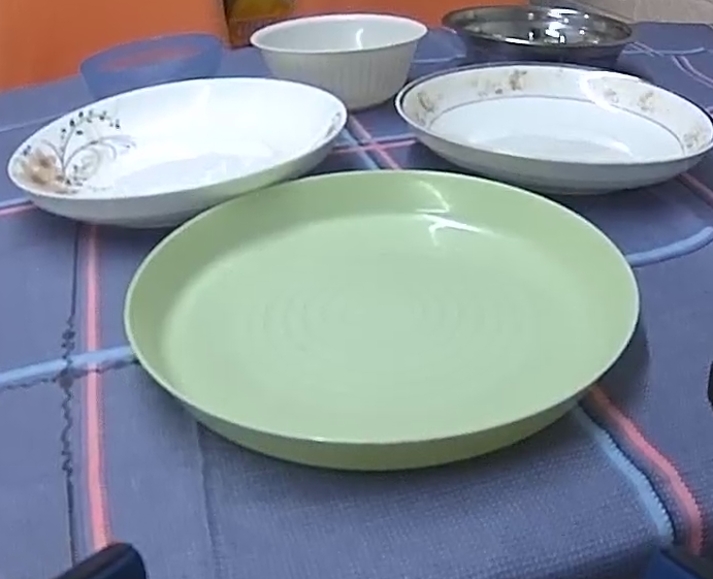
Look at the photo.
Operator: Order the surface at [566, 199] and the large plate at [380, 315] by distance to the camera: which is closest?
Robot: the large plate at [380, 315]
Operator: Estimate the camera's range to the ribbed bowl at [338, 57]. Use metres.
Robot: about 0.45 m
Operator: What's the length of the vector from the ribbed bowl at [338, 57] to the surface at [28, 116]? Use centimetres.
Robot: about 26 cm
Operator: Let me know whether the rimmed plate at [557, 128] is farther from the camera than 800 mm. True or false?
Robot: false
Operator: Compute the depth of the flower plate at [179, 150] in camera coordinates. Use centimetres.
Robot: about 44 cm
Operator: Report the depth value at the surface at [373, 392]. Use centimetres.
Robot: about 24 cm
